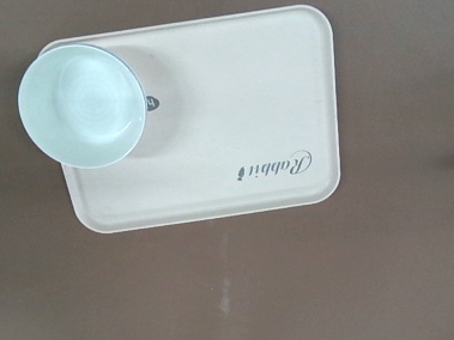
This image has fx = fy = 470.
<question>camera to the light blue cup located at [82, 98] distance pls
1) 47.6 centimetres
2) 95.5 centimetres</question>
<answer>1) 47.6 centimetres</answer>
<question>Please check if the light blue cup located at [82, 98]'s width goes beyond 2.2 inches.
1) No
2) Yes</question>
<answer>2) Yes</answer>
